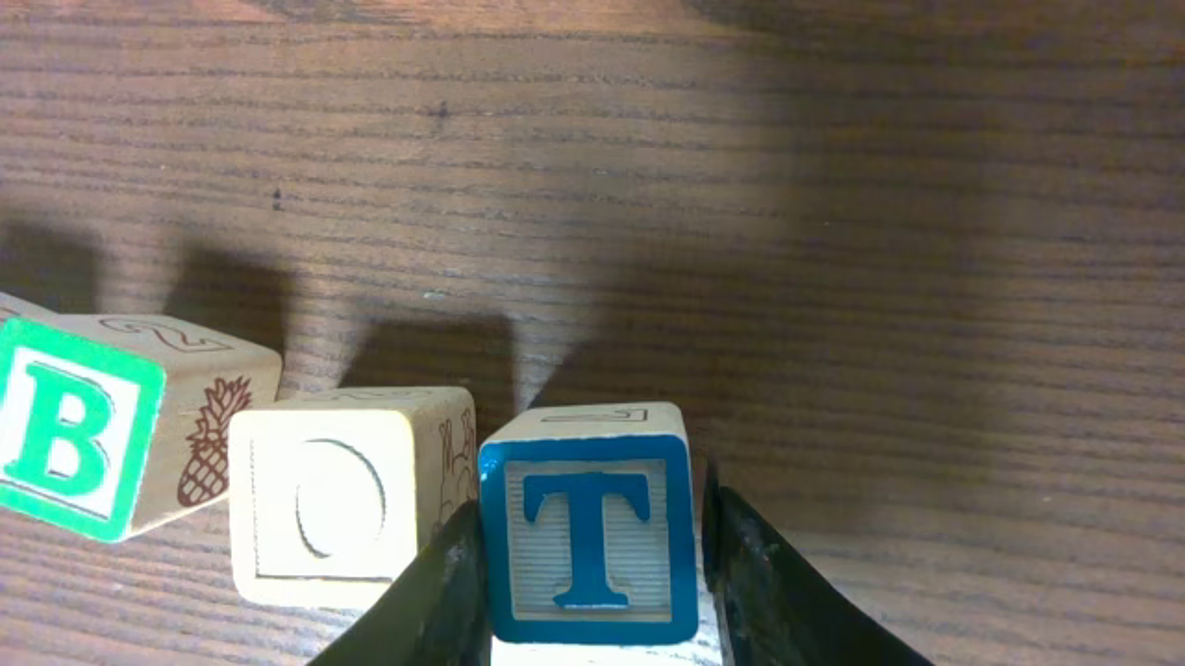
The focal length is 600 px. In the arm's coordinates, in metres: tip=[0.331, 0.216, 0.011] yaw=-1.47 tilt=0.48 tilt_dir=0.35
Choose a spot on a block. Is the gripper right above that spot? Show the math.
Block: at (586, 465)
Where the gripper would land: (585, 550)
Error right in the image ≈ 0.001 m
Error up in the image ≈ 0.015 m
Image right, in the arm's axes = (cos(yaw), sin(yaw)) = (cos(-1.47), sin(-1.47)) = (0.101, -0.995)
Image up, in the arm's axes = (-sin(yaw), cos(yaw)) = (0.995, 0.101)
Move = error right × image right + error up × image up = 0.001 × (0.101, -0.995) + 0.015 × (0.995, 0.101) = (0.015, 0.001) m
New position = tip + move = (0.331, 0.216) + (0.015, 0.001) = (0.346, 0.217) m
Distance to move = √(0.015² + 0.001²) = 0.015 m
Lined up (within 0.02 m)? 0.015 < 0.02, so yes
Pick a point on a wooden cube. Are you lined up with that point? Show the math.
Wooden cube: at (124, 387)
Where the gripper would land: (585, 550)
Error right in the image ≈ -0.072 m
Error up in the image ≈ 0.024 m
Image right, in the arm's axes = (cos(yaw), sin(yaw)) = (cos(-1.47), sin(-1.47)) = (0.101, -0.995)
Image up, in the arm's axes = (-sin(yaw), cos(yaw)) = (0.995, 0.101)
Move = error right × image right + error up × image up = -0.072 × (0.101, -0.995) + 0.024 × (0.995, 0.101) = (0.017, 0.074) m
New position = tip + move = (0.331, 0.216) + (0.017, 0.074) = (0.348, 0.290) m
Distance to move = √(0.017² + 0.074²) = 0.076 m
Lined up (within 0.02 m)? 0.076 ≥ 0.02, so no
